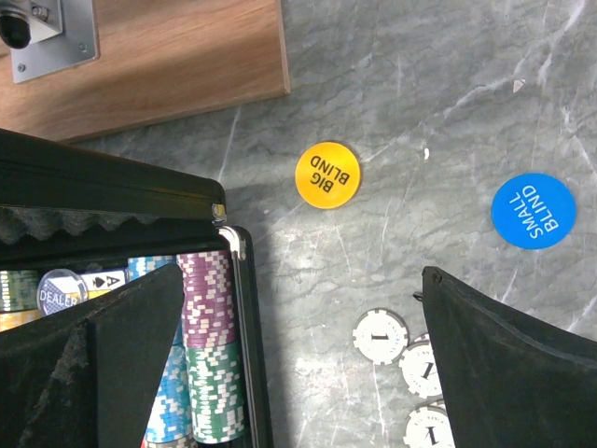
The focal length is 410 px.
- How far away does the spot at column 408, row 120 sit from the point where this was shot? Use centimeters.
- 28.9 centimeters
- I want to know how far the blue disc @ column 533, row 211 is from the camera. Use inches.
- 10.2 inches
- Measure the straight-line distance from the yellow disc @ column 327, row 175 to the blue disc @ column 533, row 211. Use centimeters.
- 14.2 centimeters
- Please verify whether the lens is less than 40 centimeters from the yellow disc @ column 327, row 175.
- yes
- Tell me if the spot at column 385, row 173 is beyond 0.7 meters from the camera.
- no
